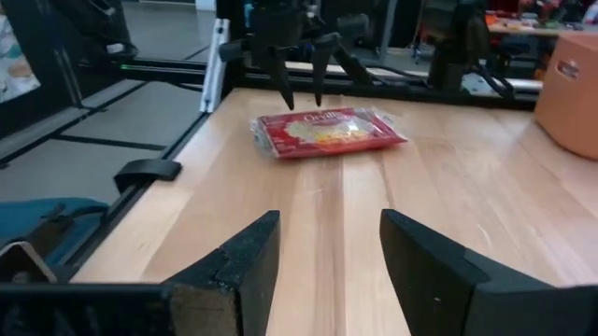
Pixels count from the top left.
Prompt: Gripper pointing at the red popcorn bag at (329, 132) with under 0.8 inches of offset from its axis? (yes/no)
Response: no

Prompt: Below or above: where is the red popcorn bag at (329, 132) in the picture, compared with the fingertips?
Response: above

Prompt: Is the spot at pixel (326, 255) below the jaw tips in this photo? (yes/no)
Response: yes

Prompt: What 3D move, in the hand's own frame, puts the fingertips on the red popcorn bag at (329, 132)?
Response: 0.9 inches right, 1.1 inches down, 9.9 inches forward

